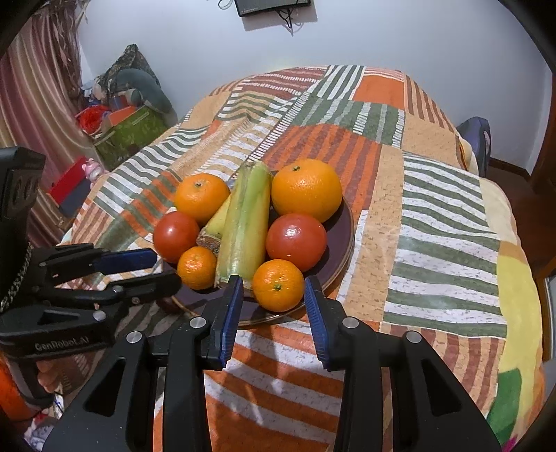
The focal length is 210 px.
**How much further from the camera does the spot at pixel (353, 170) appear to be than the thick green stalk at (247, 223)?
[A] 3.4 in [B] 1.8 in [C] 1.0 in**
A

**Can you tell how far the spot at pixel (277, 166) is from the camera?
[A] 22.4 in [B] 11.2 in**
B

**Straight-line distance, the thick green stalk at (247, 223) to the thinner stalk at (217, 223)?
[A] 0.7 in [B] 2.5 in [C] 1.1 in [D] 1.7 in**
D

**Checking: how far is the spot at pixel (142, 168) from the spot at pixel (280, 277)?
[A] 3.4 in [B] 7.3 in [C] 15.5 in**
C

**As seen in the photo, which lies farther from the camera: the spot at pixel (425, 285) or the spot at pixel (106, 176)?
[A] the spot at pixel (425, 285) [B] the spot at pixel (106, 176)**
B

**Any idea how far the spot at pixel (106, 176) is from the spot at pixel (277, 166)?
[A] 8.8 in [B] 14.2 in [C] 22.9 in [D] 37.1 in**
B

